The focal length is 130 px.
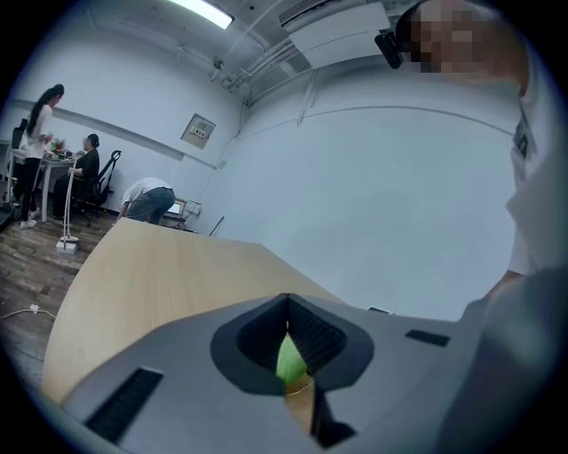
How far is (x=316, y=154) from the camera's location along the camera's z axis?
99.1 centimetres

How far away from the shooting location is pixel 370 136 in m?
0.72

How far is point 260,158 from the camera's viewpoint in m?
1.51

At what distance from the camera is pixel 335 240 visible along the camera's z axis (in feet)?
2.52

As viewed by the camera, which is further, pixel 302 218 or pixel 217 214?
pixel 217 214

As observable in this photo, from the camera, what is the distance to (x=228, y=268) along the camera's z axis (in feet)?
1.83

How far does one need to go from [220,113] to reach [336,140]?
2.54 metres

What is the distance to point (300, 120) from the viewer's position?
120.4 centimetres

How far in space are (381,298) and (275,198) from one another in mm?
1055

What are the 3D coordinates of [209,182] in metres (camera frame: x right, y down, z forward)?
(-1.458, -0.883, 2.347)

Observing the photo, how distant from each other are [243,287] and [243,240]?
924mm

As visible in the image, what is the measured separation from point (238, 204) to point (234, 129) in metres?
1.96

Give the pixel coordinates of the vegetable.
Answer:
[290, 363]

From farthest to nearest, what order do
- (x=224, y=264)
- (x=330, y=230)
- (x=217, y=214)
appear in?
(x=217, y=214) > (x=330, y=230) > (x=224, y=264)

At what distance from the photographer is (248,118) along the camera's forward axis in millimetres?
2293

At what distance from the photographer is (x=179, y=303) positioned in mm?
267

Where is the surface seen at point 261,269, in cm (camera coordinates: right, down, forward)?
(-12.4, 22.4, 69.2)

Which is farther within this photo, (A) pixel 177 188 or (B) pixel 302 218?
(A) pixel 177 188
